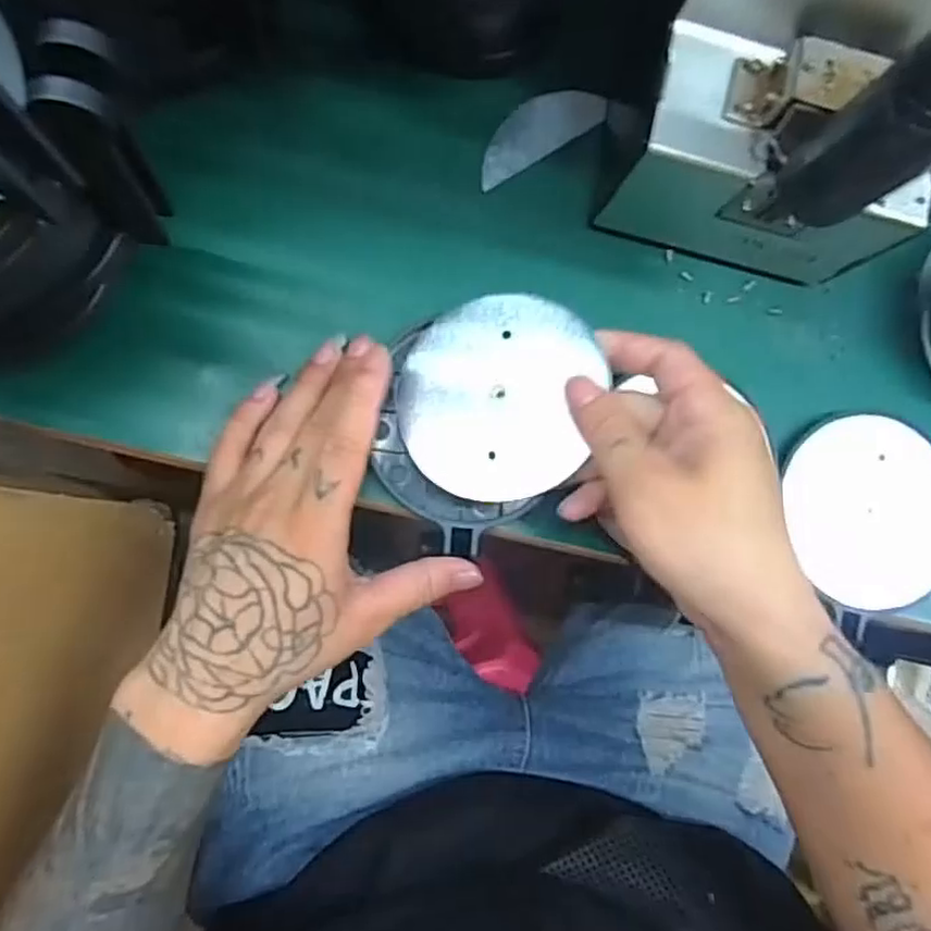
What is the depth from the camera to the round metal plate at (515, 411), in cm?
31.7
